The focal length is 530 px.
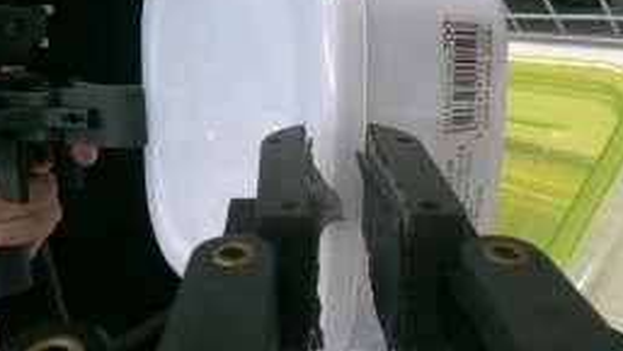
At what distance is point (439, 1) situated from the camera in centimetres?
12.2

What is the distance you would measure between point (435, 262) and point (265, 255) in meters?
0.03

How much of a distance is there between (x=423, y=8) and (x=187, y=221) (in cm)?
11.6

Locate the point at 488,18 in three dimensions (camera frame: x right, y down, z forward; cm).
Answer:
(4.6, -4.1, 13.7)

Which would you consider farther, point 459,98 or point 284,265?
point 459,98

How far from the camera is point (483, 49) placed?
135mm

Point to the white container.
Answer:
(263,78)

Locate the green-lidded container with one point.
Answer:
(563,146)

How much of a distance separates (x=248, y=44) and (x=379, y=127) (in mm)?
55

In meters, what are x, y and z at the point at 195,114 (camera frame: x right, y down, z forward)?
(-0.040, -0.021, 0.179)

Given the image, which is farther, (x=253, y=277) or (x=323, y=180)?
(x=323, y=180)

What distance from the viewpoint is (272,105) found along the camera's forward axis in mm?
131

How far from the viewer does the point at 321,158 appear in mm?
105

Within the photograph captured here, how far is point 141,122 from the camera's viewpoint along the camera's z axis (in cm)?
20.4

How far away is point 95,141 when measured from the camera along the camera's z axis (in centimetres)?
20.6

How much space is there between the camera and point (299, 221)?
0.08 m

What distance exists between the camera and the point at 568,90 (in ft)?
0.61

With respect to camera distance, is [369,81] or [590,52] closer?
[369,81]
